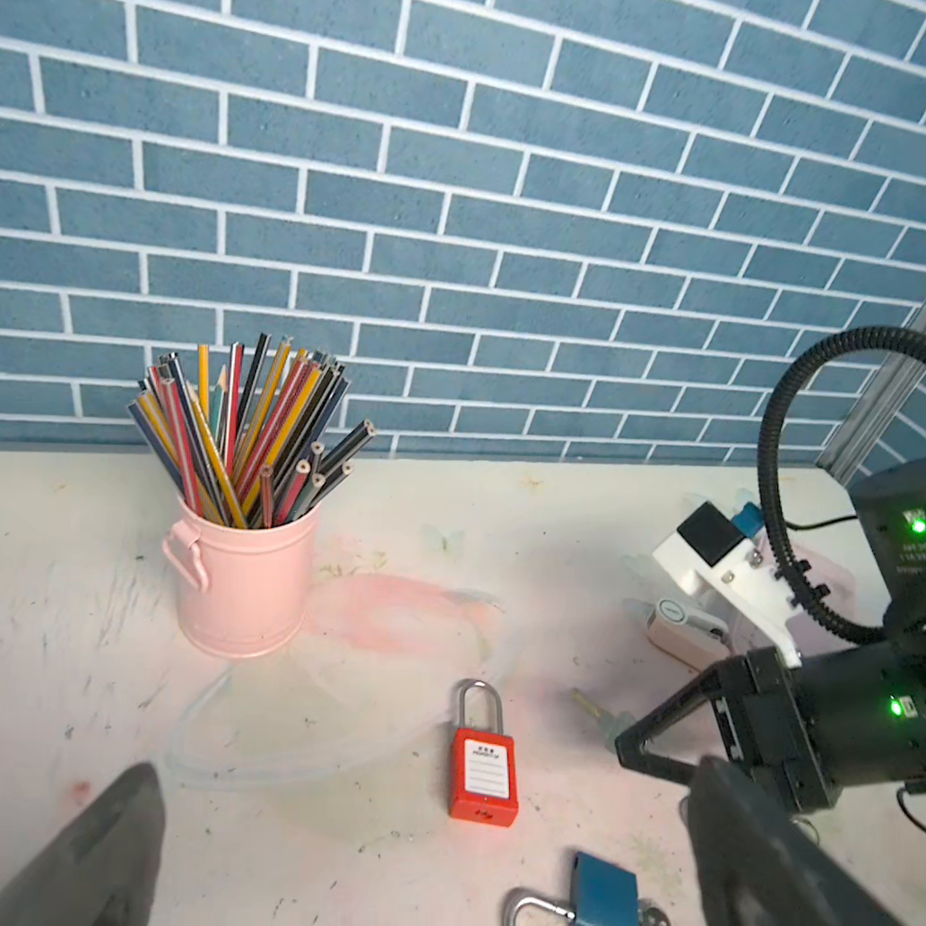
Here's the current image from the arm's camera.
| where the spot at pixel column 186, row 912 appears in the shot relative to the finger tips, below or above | Below |
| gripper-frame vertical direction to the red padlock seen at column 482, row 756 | Down |
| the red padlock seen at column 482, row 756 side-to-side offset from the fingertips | Right: 4.3 cm |
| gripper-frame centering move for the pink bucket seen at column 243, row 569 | Left: 10.6 cm, down: 14.9 cm |
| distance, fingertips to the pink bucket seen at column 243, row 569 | 30.3 cm |
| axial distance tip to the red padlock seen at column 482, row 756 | 19.7 cm |
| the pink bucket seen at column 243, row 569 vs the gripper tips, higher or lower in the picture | Higher |
